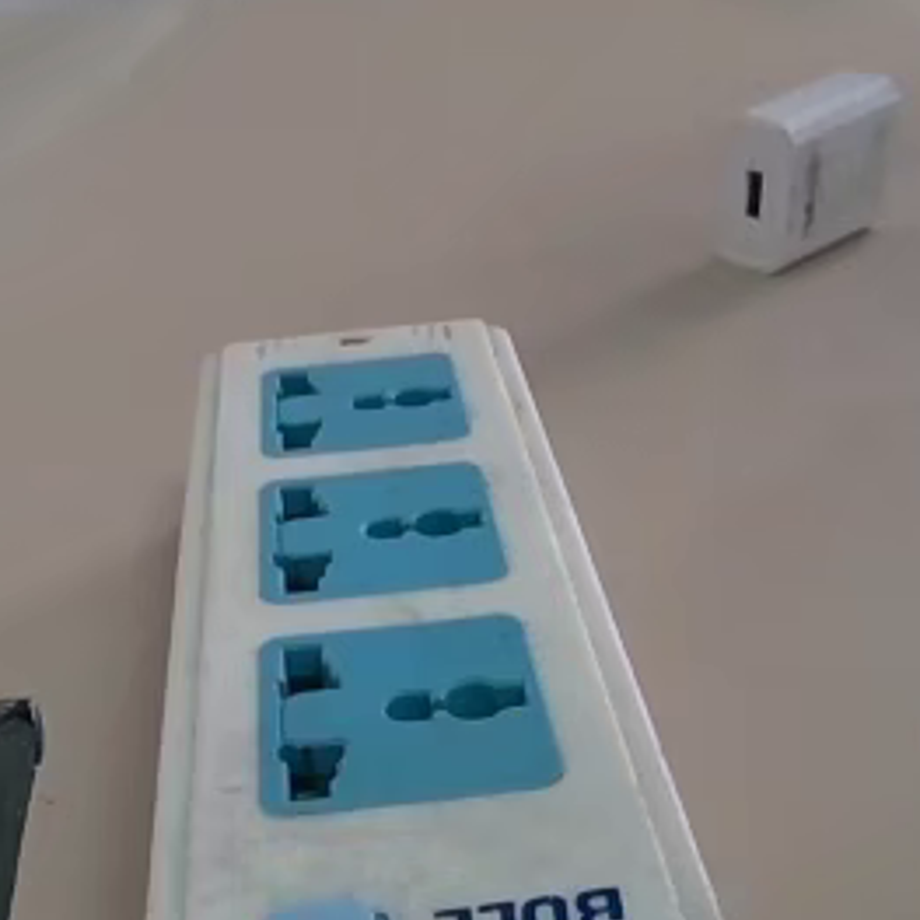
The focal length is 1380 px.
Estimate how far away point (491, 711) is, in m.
0.159
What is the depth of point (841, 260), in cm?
32.5
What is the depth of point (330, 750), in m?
0.150
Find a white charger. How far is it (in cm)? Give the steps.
Location: (799, 166)
Edges: (784, 267), (826, 79)
Span in pixels = sqrt((826 - 784)**2 + (267 - 79)**2) = 193 px
True span ~ 4.6 cm
Distance from the camera = focal length * true span / span in pixels = 1380 * 4.6 / 193 = 32.9 cm
